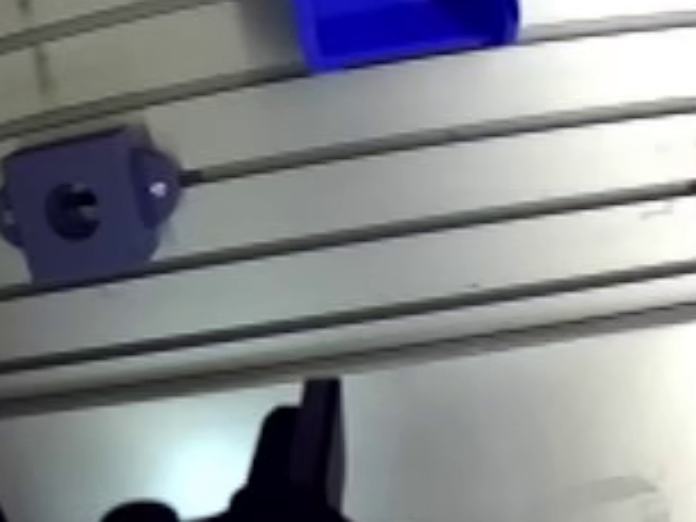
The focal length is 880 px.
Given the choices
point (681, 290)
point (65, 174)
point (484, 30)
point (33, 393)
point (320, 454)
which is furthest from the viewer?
point (33, 393)

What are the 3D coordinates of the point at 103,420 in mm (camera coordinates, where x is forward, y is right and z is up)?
(540, -157, -101)

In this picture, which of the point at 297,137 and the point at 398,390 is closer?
the point at 297,137

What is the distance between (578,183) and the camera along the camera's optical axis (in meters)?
0.49

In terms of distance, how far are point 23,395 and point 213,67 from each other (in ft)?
0.83

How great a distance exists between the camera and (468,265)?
0.51 meters

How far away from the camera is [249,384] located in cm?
53.0

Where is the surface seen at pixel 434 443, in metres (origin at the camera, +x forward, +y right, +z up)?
(0.539, 0.054, -0.114)

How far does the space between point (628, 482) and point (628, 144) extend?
0.739 ft

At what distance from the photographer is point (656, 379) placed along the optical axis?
51.8cm

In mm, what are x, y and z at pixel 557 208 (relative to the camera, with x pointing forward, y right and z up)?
(499, 121, 31)

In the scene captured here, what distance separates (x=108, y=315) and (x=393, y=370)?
179mm

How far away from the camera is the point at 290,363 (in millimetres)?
535

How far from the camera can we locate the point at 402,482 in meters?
0.55

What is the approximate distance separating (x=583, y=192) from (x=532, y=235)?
0.04 meters

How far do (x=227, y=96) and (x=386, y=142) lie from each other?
0.305 feet

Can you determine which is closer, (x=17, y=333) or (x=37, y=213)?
(x=37, y=213)

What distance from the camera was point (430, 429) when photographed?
53.6 centimetres

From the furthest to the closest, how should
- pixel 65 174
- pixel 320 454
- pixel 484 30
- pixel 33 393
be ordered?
pixel 33 393 → pixel 65 174 → pixel 484 30 → pixel 320 454

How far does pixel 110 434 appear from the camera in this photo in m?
0.54

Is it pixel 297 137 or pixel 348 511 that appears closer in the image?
pixel 297 137

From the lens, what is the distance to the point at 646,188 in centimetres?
49.0

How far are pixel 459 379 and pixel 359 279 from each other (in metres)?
0.09
